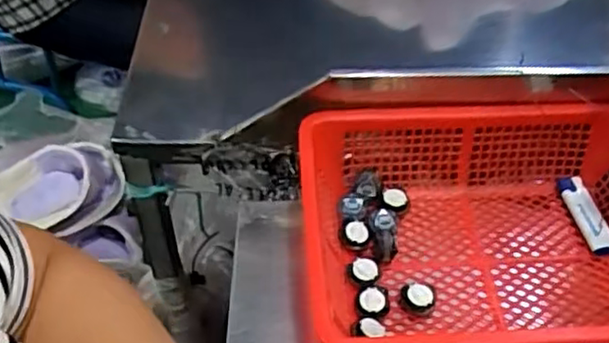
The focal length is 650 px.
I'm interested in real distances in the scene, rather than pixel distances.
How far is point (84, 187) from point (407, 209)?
64.2 cm

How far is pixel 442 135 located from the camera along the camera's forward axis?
58.1 cm

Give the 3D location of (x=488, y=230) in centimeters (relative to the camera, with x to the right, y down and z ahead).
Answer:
(16.5, 5.3, 58.3)

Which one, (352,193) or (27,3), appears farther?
(27,3)

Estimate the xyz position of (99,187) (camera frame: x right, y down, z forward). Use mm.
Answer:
(-335, 26, 1069)

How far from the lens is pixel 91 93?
5.646 ft

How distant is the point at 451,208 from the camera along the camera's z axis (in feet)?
1.94

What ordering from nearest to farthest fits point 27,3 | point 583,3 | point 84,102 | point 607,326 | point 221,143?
point 607,326 < point 221,143 < point 583,3 < point 27,3 < point 84,102

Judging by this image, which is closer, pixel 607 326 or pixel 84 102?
pixel 607 326

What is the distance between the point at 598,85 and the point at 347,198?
9.56 inches

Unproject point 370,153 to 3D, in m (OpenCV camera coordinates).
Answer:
(0.059, -0.016, 0.583)

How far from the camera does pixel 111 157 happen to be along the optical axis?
3.471 feet

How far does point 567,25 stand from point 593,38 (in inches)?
2.03

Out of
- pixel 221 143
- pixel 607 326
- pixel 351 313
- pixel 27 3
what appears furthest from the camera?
pixel 27 3

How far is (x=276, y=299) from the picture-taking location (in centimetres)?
52.2

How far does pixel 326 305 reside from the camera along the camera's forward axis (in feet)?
1.69

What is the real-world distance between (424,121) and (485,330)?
20.5 centimetres

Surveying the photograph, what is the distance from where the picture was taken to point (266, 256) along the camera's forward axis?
55.6cm

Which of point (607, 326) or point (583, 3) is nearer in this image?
point (607, 326)

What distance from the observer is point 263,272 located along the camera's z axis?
54.6 centimetres

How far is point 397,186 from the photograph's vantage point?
1.968 ft

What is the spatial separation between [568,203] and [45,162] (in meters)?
0.78

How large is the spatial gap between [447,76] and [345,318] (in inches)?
8.69
